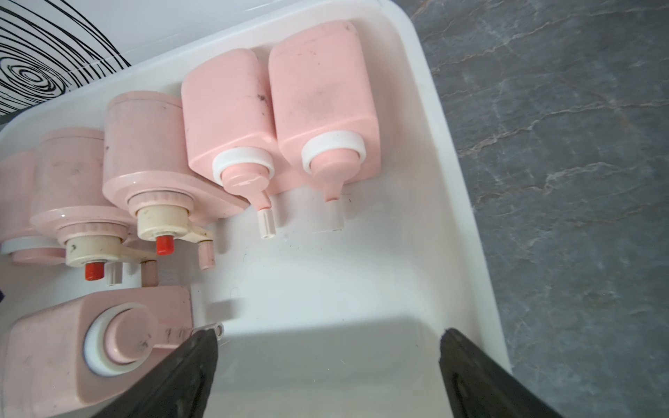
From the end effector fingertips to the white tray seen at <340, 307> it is seven centimetres.
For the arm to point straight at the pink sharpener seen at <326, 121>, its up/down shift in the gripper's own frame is seven centimetres up.
